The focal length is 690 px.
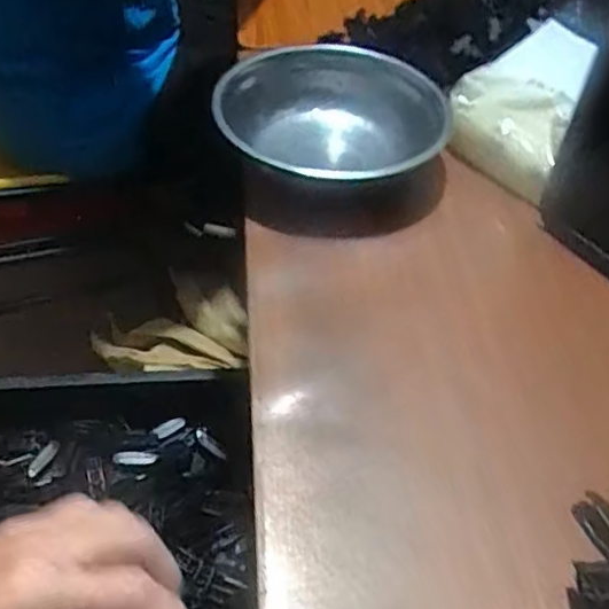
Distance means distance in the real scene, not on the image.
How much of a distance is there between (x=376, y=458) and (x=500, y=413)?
10.0 cm

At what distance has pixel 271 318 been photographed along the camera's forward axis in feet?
1.663

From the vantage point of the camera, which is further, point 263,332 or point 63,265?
point 63,265

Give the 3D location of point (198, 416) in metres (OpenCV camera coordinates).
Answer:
(-0.131, 0.140, 0.853)

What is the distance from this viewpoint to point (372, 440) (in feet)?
1.467

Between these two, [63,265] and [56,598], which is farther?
[63,265]

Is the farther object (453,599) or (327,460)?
(327,460)

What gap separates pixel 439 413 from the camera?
18.53 inches

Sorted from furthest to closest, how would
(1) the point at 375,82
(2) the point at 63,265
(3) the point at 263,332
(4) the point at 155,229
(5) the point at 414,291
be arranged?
1. (4) the point at 155,229
2. (2) the point at 63,265
3. (1) the point at 375,82
4. (5) the point at 414,291
5. (3) the point at 263,332

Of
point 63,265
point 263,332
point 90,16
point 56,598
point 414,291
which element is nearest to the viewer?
point 56,598

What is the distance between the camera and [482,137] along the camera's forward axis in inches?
25.21

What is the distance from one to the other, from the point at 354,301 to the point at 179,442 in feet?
1.362

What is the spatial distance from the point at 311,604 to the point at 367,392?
15.1cm

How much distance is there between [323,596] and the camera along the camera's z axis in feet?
1.225

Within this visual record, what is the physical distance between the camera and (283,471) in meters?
0.428

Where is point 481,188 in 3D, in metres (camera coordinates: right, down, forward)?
(0.163, -0.107, 0.643)

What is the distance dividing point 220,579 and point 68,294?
54.0 cm

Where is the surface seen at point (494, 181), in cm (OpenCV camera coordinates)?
(17.7, -11.4, 64.9)

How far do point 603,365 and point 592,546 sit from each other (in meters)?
0.162

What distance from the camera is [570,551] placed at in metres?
0.401

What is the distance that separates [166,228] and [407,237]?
2.844ft

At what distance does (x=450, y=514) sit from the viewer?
1.372 ft

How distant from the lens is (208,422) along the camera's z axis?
2.797 feet
